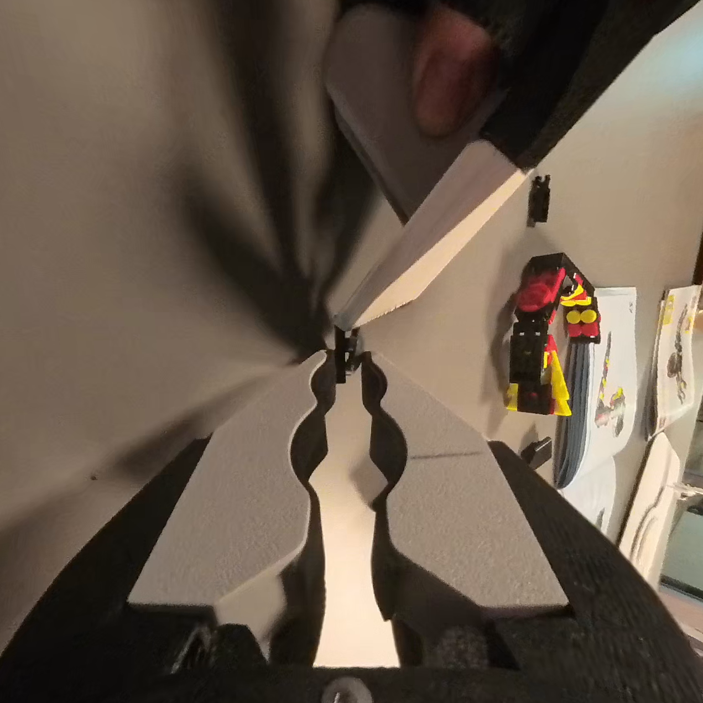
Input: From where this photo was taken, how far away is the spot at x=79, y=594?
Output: 0.062 metres or so.
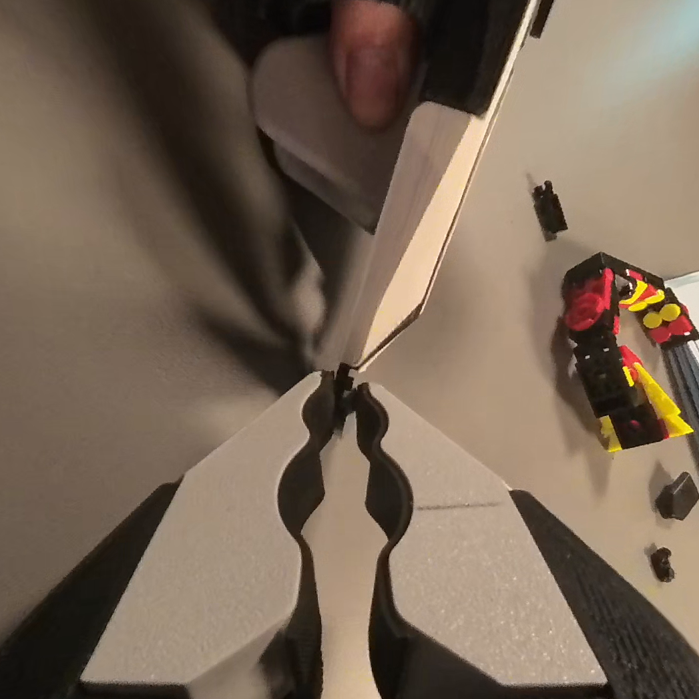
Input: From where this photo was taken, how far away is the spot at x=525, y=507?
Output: 0.088 metres or so.
